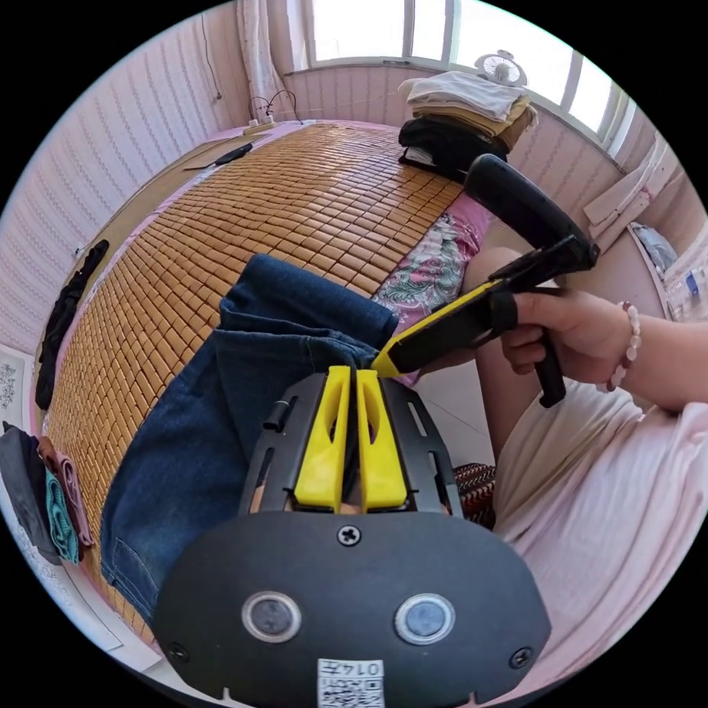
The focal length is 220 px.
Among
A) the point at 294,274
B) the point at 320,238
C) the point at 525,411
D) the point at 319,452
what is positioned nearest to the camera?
the point at 319,452

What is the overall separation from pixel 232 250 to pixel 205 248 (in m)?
0.103

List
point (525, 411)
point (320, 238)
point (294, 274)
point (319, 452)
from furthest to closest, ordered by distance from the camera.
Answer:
point (320, 238)
point (294, 274)
point (525, 411)
point (319, 452)

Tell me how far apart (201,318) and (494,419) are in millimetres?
535

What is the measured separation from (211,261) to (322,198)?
30.2 centimetres

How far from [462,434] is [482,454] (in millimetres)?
136

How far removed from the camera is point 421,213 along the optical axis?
1.389 ft

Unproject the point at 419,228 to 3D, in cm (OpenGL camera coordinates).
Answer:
(13.6, 26.5, -40.3)

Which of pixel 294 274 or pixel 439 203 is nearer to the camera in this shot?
pixel 294 274

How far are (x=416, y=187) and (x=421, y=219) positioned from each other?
0.523 feet

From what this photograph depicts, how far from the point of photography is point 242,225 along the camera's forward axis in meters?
0.437

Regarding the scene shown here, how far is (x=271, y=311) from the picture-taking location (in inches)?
12.06

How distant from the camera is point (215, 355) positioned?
297 mm

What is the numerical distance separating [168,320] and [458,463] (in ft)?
3.495

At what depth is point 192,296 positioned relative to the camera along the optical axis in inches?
14.66

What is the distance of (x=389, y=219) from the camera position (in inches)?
16.38

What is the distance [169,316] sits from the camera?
1.185ft

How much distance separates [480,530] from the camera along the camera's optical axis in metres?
0.041

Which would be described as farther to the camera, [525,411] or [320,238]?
[320,238]

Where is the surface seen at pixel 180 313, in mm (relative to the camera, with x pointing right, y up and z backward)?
(-360, 89, -360)

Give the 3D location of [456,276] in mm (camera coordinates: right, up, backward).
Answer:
(200, 154, -382)

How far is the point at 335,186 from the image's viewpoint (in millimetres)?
471

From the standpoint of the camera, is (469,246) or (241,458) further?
(469,246)
